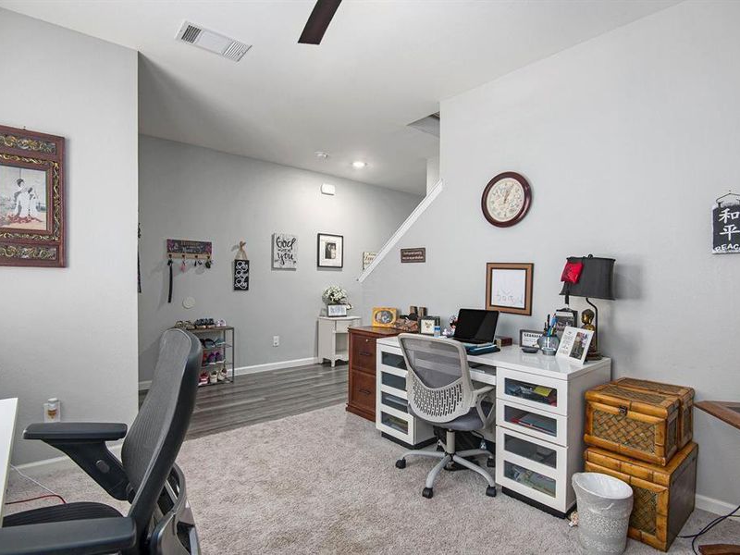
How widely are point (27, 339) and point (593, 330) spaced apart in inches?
139

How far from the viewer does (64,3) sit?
2.47 meters

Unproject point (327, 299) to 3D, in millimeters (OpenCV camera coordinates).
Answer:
(-631, 329, 6110)

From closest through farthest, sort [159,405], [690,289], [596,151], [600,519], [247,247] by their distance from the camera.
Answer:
[159,405] → [600,519] → [690,289] → [596,151] → [247,247]

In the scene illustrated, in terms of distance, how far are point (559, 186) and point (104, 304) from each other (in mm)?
3268

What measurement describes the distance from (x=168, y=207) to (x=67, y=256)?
2210mm

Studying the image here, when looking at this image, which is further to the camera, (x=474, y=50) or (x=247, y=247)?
(x=247, y=247)

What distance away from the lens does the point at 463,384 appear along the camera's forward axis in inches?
90.7

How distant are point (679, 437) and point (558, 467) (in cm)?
66

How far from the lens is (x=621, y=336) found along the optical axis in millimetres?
2458

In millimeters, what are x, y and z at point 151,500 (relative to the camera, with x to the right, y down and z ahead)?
(-486, 498, 913)

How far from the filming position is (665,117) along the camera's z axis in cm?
229

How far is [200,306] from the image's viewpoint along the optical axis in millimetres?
5040

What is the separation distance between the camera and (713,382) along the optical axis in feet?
6.96

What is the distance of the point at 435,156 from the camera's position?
5.08 meters

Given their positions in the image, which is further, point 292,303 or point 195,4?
point 292,303

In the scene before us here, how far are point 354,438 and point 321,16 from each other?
9.16 ft

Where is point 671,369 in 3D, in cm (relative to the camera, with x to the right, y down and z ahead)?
(174, 53, 227)

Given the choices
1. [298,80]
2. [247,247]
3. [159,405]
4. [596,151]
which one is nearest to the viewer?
[159,405]

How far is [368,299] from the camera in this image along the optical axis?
166 inches

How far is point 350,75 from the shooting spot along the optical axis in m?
3.18

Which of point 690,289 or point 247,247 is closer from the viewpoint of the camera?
point 690,289

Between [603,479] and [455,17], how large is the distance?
2.74m
